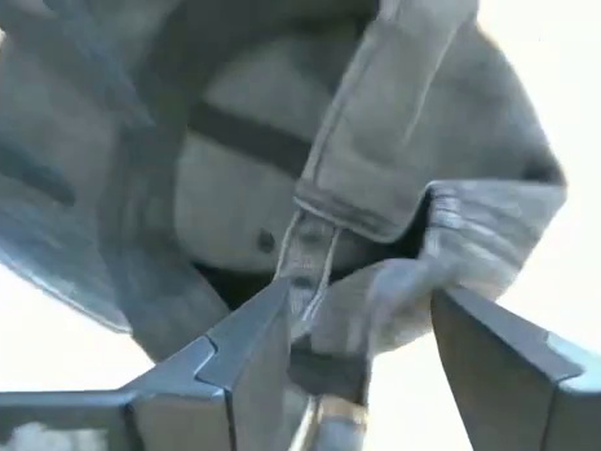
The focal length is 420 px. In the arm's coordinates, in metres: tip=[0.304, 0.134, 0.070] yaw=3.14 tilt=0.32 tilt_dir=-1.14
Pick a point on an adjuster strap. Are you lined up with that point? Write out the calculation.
Adjuster strap: pixel (305, 279)
Going straight down, the gripper lands at: (379, 262)
Offset right in the picture: about -0.022 m
Offset up in the picture: about 0.003 m
Picture right, in the arm's axes = (cos(yaw), sin(yaw)) = (cos(3.14), sin(3.14)) = (-1.000, 0.002)
Picture up, in the arm's axes = (-sin(yaw), cos(yaw)) = (-0.002, -1.000)
Move = offset right * picture right + offset up * picture up = -0.022 * (-1.000, 0.002) + 0.003 * (-0.002, -1.000) = (0.022, -0.003) m
Target = tip + move = (0.304, 0.134) + (0.022, -0.003) = (0.326, 0.131) m
Distance to move = sqrt(0.022^2 + (-0.003)^2) = 0.022 m
Lined up (within 0.02 m)? 0.022 >= 0.02, so no
